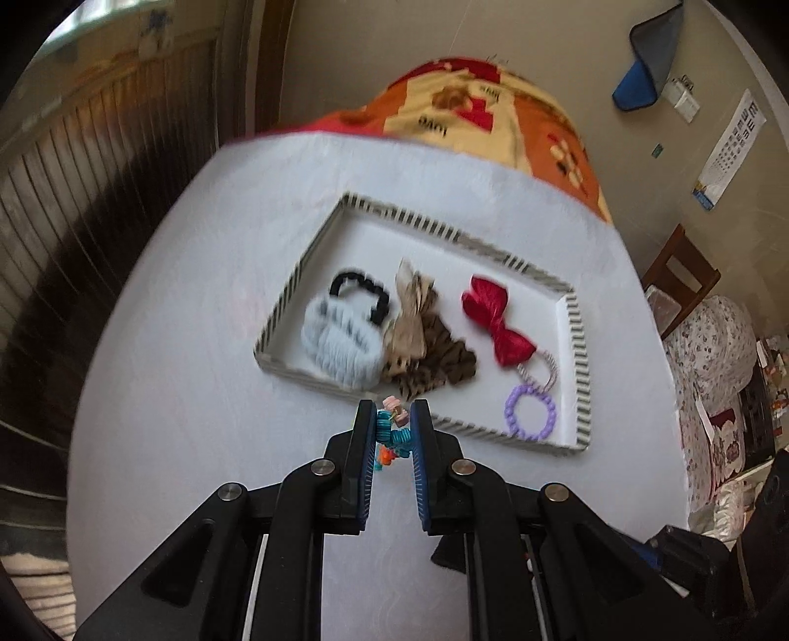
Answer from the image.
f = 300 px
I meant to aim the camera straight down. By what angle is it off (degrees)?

34

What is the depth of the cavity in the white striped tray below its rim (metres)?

0.033

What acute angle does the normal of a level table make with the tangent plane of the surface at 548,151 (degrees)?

75

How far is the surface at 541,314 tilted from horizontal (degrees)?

1

